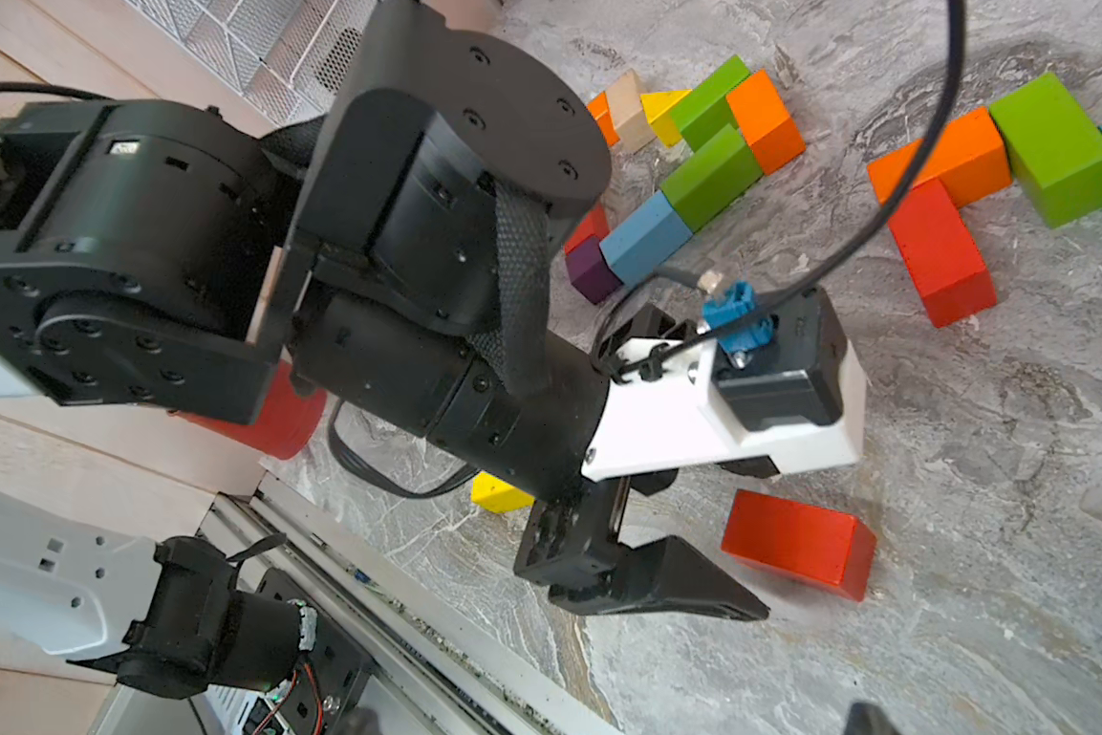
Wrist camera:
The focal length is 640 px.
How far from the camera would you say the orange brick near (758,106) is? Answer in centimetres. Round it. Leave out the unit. 42
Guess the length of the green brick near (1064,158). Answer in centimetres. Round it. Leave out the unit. 7
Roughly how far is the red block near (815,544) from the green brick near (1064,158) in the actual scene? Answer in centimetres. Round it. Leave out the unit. 20
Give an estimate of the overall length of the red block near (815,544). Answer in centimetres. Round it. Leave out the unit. 6
